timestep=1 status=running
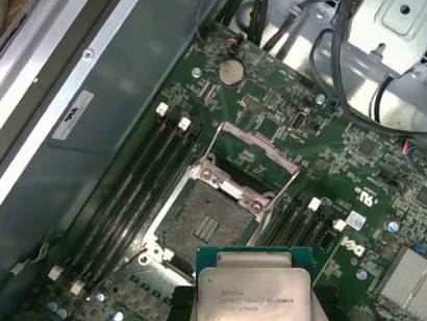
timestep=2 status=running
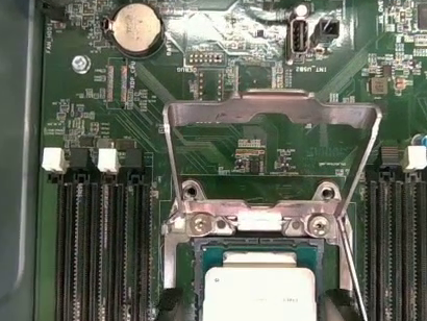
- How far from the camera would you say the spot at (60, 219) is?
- About 16.8cm.
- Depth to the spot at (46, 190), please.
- About 17.0cm.
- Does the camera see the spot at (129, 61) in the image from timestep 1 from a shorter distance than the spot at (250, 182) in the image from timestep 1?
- Yes.
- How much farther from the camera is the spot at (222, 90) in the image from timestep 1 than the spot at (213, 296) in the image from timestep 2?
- 17.0cm.
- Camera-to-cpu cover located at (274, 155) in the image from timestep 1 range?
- About 32.4cm.
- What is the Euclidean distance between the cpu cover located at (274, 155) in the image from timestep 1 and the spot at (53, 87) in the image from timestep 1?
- About 18.6cm.
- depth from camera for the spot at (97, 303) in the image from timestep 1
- About 32.9cm.
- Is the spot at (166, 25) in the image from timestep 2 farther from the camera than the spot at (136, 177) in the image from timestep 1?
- No.
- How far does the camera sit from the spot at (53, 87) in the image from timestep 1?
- About 18.3cm.
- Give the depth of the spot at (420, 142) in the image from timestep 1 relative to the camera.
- About 32.7cm.
